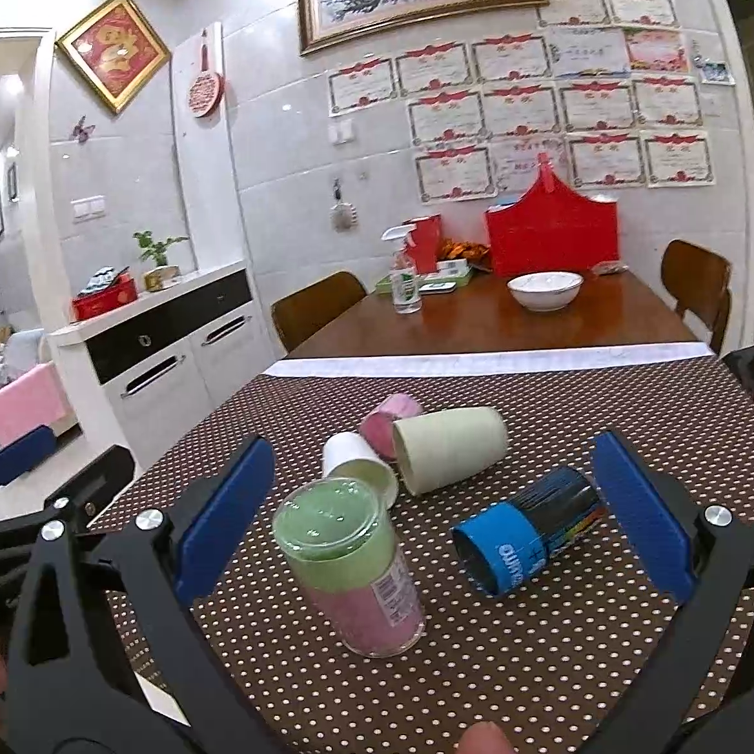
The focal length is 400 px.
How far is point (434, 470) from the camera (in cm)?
35.8
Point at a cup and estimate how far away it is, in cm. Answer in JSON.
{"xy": [447, 447], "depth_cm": 36.5}
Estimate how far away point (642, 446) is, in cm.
38.4
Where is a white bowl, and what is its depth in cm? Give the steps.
Pixel: (540, 292)
Edge pixels: (513, 294), (579, 289)
Size in the image = √((579 - 513)² + (294 - 289)²) = 66 px
Physical size ≈ 14.8 cm
Depth = focal length · physical size / size in the image = 400 · 14.8 / 66 = 89.7 cm
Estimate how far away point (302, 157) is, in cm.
146.0
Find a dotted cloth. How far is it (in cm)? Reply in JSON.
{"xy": [476, 651], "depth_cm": 20.9}
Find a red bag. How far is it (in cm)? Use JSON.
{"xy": [554, 228], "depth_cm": 114.5}
